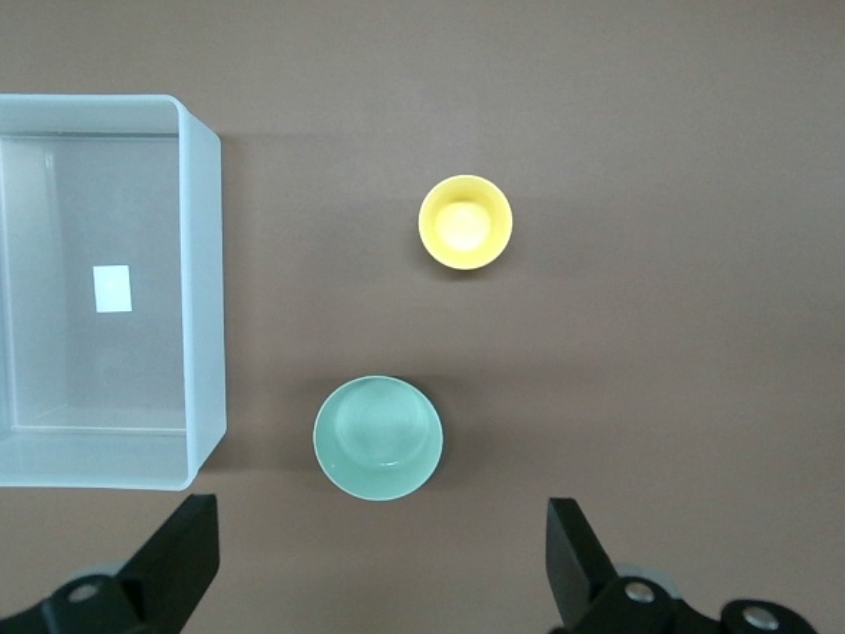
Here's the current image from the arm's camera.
moving the gripper 88 centimeters forward: do the fingertips end up past the bowl seen at x=378, y=436? Return a boolean.

true

Are the gripper's fingertips right or left of the bowl seen at x=378, y=436 from this viewpoint?

right

keeping the gripper still, which horizontal direction in the frame should the cup go to line up with it?

left

For reaching the bowl seen at x=378, y=436, does the cup go up or down in the picture?

down

